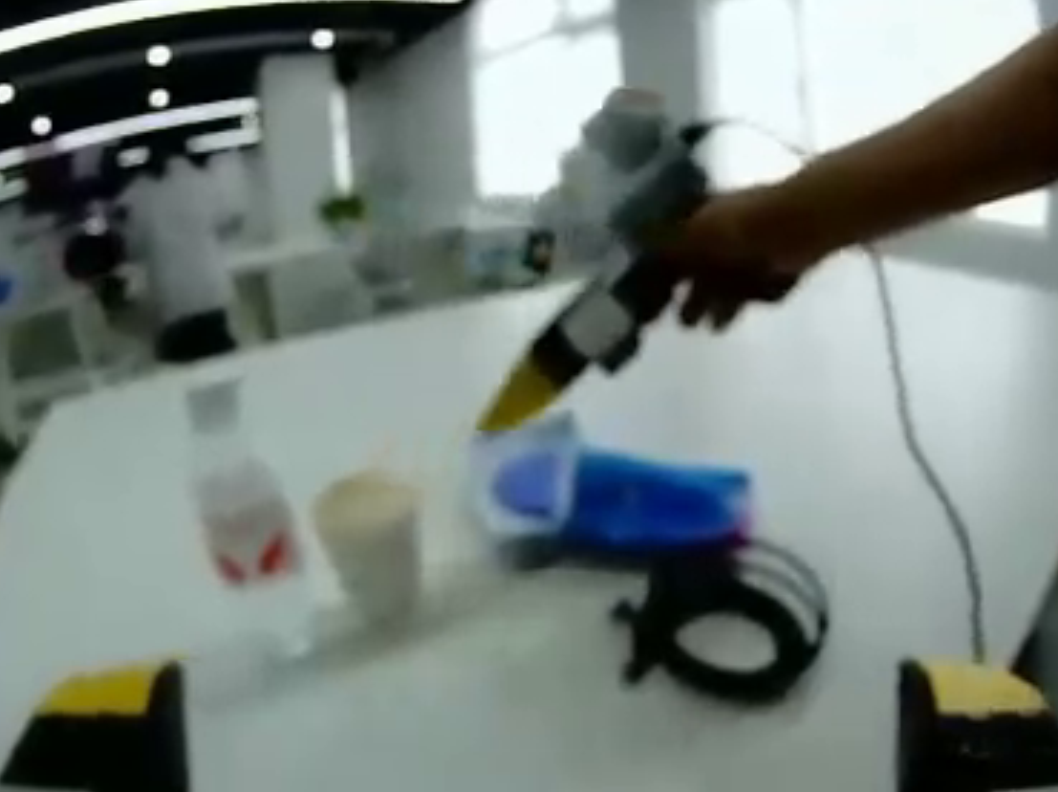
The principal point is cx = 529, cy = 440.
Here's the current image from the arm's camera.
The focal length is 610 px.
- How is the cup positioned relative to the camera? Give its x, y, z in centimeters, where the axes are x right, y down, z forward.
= (-9.8, 5.9, 34.9)
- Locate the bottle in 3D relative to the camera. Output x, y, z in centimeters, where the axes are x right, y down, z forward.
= (-15.4, 5.5, 29.7)
